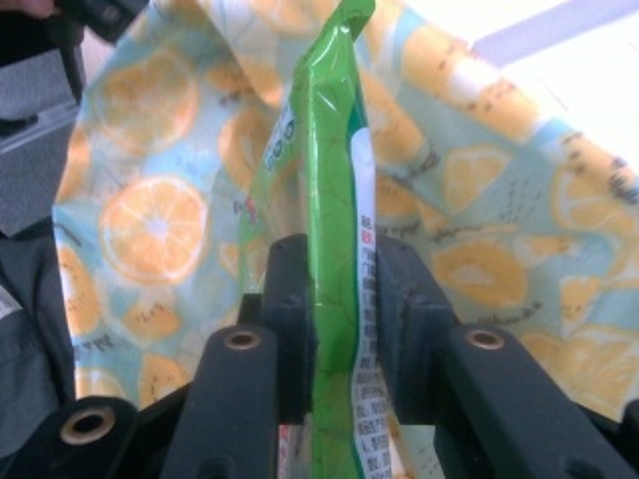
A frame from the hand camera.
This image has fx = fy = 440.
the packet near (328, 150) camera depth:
3.4 in
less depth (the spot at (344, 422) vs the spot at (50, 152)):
The spot at (344, 422)
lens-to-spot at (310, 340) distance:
3.2 in
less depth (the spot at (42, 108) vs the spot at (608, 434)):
The spot at (608, 434)
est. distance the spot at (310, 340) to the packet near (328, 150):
1.4 in
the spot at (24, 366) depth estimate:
11.9 in
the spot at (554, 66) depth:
11.8 in
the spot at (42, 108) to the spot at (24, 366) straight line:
51.4 in
